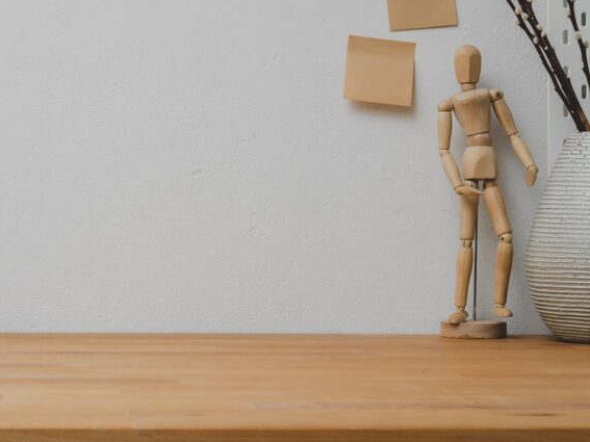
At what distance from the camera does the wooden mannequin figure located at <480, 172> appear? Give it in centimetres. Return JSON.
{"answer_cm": 136.5}
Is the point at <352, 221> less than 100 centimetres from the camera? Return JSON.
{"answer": false}
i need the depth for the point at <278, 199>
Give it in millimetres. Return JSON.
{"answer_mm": 1423}
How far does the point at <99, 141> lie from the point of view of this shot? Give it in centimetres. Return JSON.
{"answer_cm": 142.2}
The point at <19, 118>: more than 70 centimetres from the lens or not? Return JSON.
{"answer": true}
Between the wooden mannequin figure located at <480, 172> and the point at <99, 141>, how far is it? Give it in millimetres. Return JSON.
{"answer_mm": 426}
